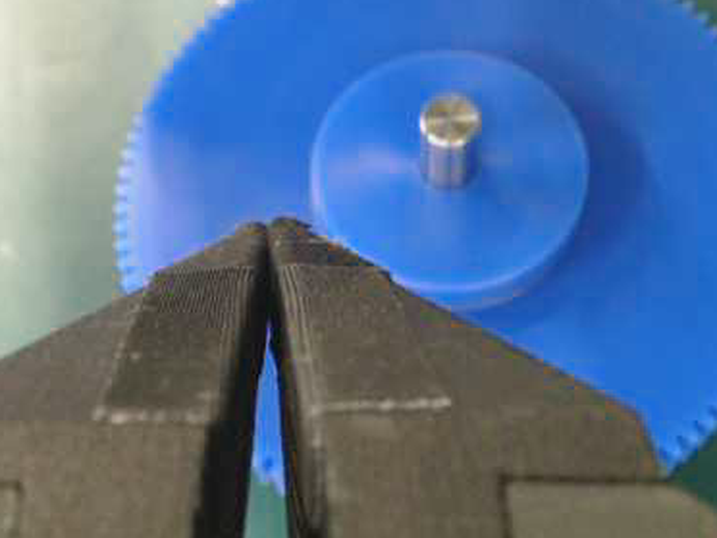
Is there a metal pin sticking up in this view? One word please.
Yes
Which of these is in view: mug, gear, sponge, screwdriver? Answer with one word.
Gear
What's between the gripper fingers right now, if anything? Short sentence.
The gripper isn't holding anything, as its fingertips are nearly closed with nothing visible between them.
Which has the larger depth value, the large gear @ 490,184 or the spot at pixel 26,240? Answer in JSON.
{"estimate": "spot at pixel 26,240"}
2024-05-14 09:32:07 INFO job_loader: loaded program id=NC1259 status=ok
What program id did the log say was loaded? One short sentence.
The loaded program id was NC1259.
